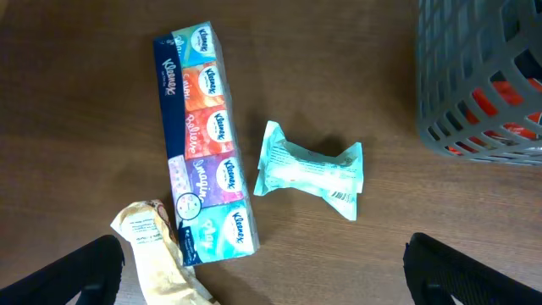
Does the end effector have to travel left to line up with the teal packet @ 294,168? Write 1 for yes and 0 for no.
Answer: 0
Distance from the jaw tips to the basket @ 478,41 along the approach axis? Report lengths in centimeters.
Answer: 12.0 centimeters
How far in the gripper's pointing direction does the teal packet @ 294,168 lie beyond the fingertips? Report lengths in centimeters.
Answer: 17.6 centimeters
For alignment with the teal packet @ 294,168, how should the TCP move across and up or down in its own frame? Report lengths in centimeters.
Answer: Right: 2.3 centimeters, down: 6.6 centimeters
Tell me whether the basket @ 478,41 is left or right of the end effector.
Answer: Right
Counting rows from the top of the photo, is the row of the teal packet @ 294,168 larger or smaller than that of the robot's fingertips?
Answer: Smaller
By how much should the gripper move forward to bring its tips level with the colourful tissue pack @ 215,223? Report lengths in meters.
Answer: 0.142 meters
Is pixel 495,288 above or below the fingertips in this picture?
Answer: Below
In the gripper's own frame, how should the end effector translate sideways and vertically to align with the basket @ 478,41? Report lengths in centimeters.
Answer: Right: 13.5 centimeters, up: 5.9 centimeters
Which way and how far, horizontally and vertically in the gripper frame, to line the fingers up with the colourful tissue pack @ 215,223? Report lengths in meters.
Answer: Left: 0.055 meters, down: 0.108 meters
